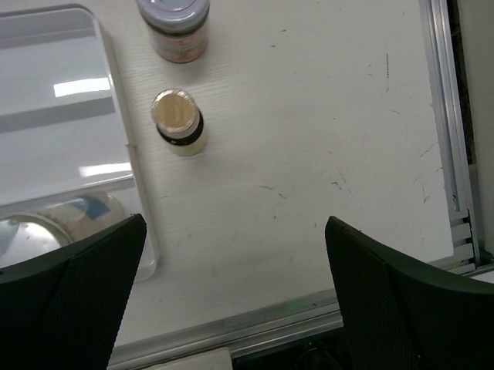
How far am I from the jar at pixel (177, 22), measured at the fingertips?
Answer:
My estimate: 18.0 centimeters.
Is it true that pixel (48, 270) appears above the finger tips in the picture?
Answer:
No.
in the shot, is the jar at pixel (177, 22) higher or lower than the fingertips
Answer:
In the shot, the jar at pixel (177, 22) appears higher than the fingertips.
